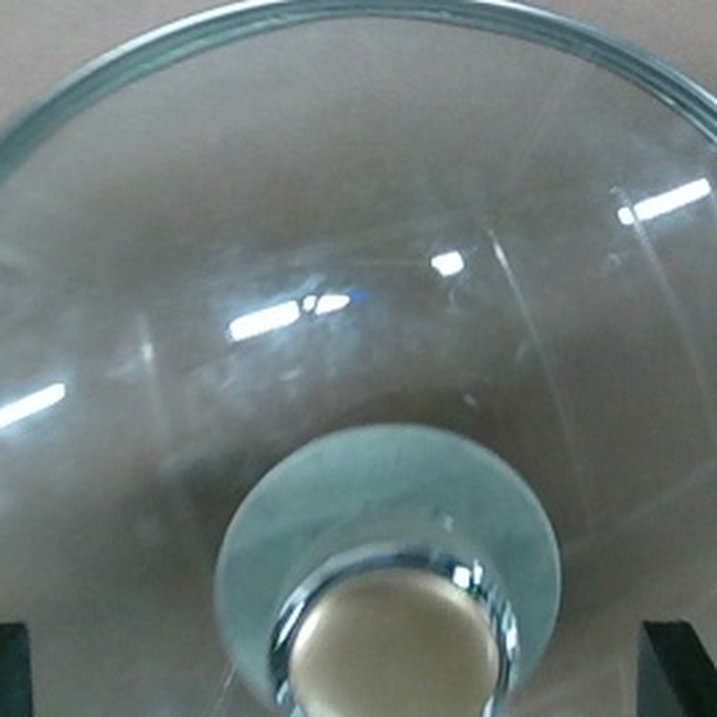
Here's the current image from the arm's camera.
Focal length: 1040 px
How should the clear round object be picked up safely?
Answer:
Gently, by its central knob
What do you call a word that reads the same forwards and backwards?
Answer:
A palindrome
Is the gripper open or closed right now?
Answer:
Open
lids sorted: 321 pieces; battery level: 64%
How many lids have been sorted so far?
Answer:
321 pieces have been sorted so far.
Tell me how wide the knob at pixel 395,662 is. [m] Leave out the unit.
Answer:
0.061
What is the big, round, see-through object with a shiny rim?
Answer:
It is a glass lid, like one for a cooking pot.
